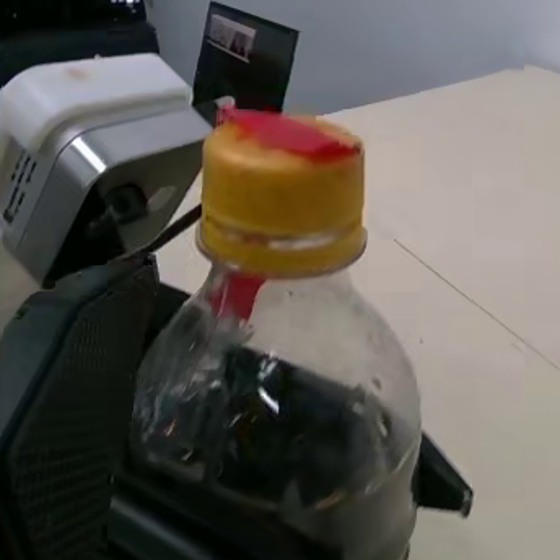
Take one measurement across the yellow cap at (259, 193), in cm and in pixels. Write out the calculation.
Physical span ≈ 2.9 cm
Endpoints: (200, 190), (364, 201)
Span in pixels = √((364 - 200)² + (201 - 190)²) = 164 px
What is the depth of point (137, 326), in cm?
9.4
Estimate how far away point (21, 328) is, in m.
0.070
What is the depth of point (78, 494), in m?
0.070
